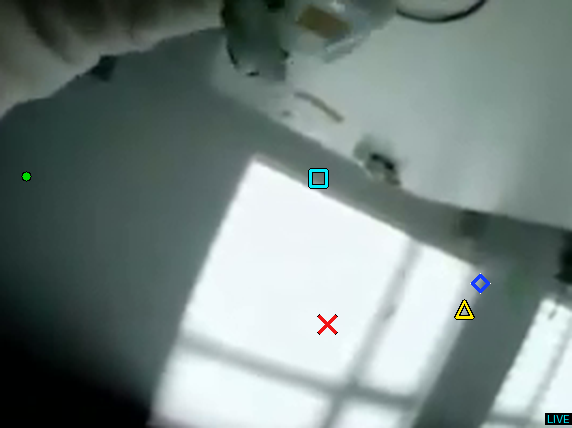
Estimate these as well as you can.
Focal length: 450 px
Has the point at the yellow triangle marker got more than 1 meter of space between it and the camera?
Yes
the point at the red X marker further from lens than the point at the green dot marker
Yes
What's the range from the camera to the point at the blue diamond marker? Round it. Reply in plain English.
Around 2.9 meters.
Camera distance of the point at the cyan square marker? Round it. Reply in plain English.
Estimated at 2.6 meters.
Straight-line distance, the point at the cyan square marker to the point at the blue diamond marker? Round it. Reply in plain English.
Estimated: 1.4 meters.
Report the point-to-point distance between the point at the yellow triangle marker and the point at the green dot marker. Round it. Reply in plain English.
roughly 2.9 meters
